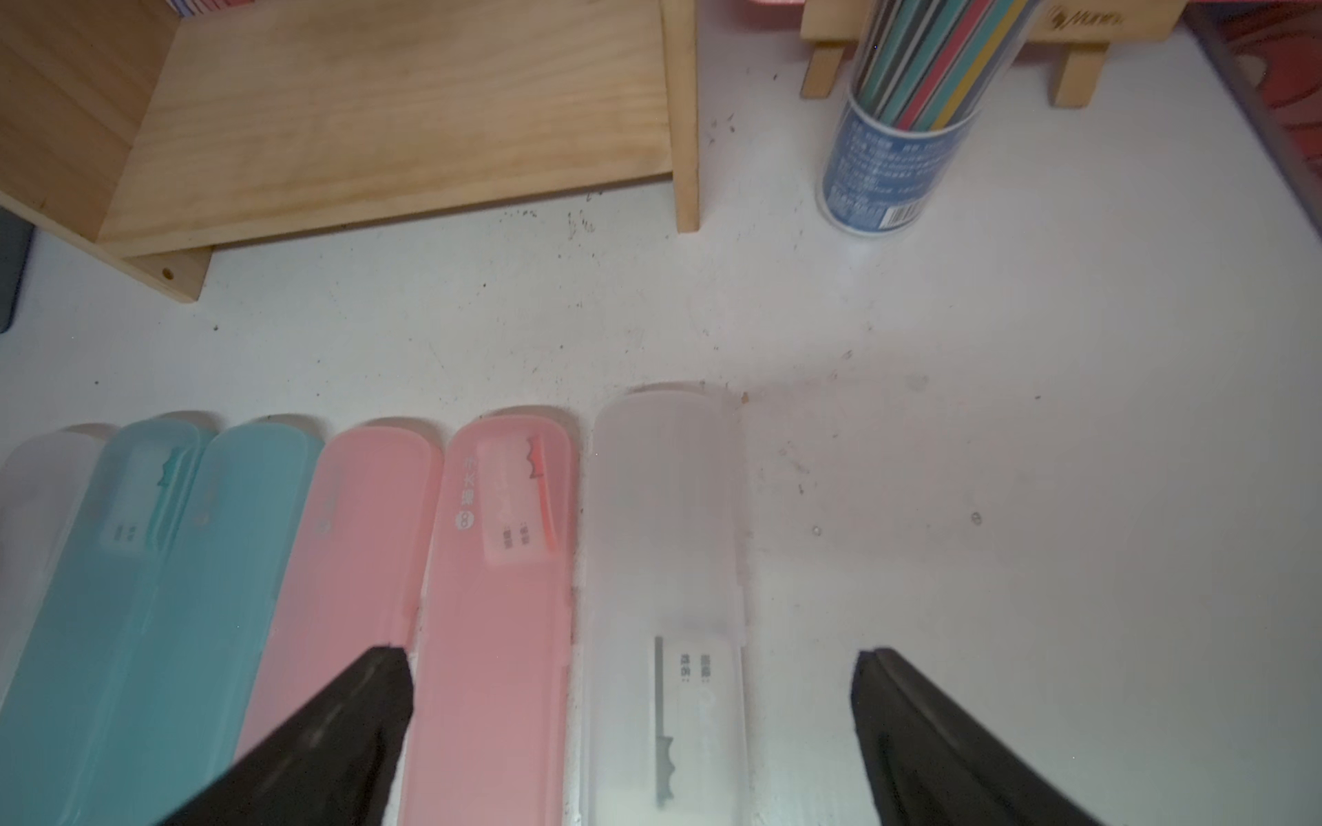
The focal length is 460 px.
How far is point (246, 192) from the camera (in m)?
0.289
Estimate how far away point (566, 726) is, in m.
0.231
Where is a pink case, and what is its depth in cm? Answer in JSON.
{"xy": [484, 764], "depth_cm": 22.7}
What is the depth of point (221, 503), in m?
0.281
